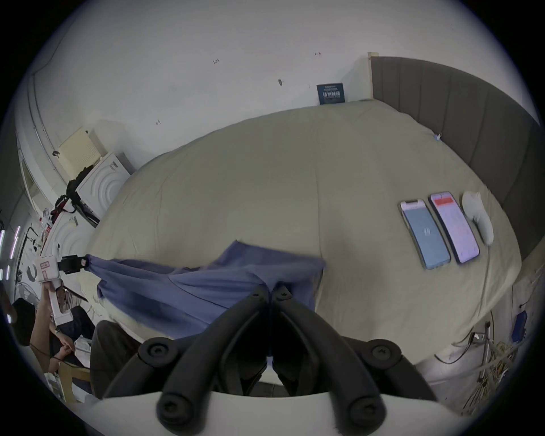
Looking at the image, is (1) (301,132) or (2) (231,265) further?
(1) (301,132)

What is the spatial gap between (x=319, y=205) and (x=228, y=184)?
261 millimetres

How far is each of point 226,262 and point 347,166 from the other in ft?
1.14

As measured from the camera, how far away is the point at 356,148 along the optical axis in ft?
1.29

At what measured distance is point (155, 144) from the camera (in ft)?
3.52

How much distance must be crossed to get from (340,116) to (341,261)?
2.081 feet

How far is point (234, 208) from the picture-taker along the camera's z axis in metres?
0.37

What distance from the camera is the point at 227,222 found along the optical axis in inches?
13.67

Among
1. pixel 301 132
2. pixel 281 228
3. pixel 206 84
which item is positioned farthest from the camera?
pixel 206 84

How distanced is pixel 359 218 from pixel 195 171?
0.59 meters

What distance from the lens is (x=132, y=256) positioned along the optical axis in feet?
1.23

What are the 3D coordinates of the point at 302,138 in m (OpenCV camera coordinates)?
(0.103, -0.275, 0.502)

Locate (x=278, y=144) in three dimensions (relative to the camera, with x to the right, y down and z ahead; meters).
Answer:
(0.020, -0.254, 0.515)

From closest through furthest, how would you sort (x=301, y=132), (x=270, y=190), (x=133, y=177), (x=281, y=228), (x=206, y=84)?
(x=281, y=228) < (x=270, y=190) < (x=301, y=132) < (x=206, y=84) < (x=133, y=177)

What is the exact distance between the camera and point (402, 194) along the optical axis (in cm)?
26.6

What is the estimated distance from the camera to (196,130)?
1.02 m

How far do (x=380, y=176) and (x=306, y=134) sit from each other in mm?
309

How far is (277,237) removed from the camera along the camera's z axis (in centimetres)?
29.3

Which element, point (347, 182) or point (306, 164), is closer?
point (347, 182)

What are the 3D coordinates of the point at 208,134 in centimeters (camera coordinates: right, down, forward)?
(-43.1, -56.2, 93.6)

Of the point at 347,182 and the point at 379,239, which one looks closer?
the point at 379,239

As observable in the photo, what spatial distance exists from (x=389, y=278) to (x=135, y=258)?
0.62 meters

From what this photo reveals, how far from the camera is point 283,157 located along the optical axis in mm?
449
